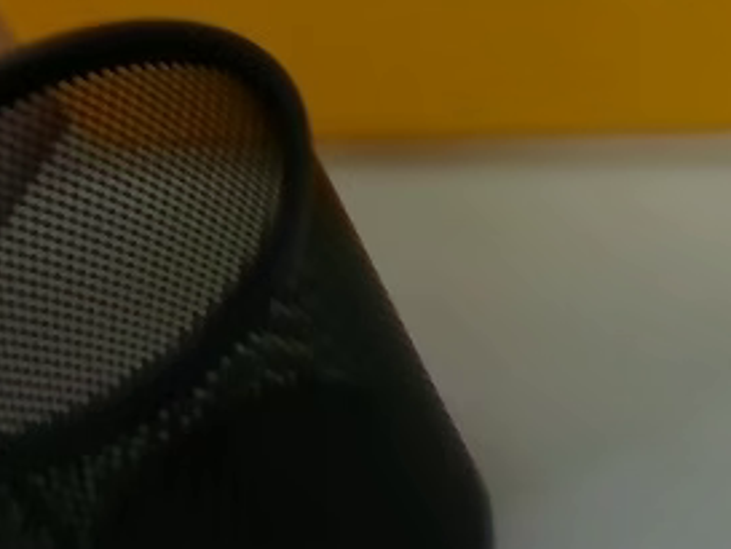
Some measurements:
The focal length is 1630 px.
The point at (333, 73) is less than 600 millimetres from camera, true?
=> yes
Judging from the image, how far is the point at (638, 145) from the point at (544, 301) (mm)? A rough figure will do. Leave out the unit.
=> 45
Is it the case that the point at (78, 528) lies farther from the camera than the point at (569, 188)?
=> no
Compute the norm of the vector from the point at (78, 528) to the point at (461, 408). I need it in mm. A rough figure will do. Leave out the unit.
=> 112
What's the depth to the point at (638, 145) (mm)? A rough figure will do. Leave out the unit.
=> 352
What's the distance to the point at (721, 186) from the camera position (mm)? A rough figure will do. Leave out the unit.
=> 337
